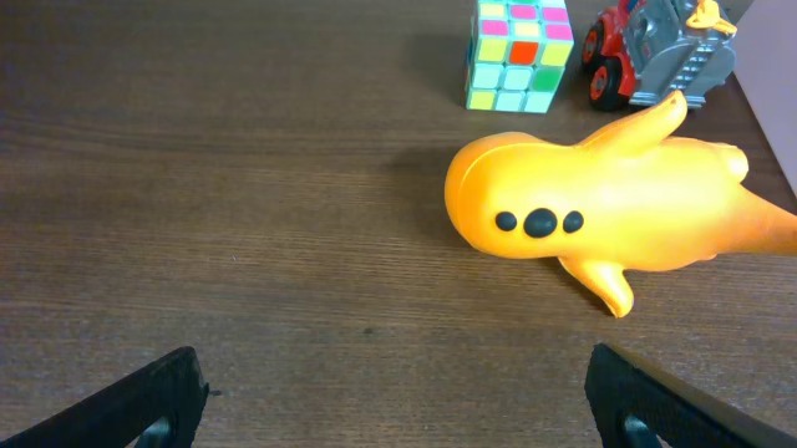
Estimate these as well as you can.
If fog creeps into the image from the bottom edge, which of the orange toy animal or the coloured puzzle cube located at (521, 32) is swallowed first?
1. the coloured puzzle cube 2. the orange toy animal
2

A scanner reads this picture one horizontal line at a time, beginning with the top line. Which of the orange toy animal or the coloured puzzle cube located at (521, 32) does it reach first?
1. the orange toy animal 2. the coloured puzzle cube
2

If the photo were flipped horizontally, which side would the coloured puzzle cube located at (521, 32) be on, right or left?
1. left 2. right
1

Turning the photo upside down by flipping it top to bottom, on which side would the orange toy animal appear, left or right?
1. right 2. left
1

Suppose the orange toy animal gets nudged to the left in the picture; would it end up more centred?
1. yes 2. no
1

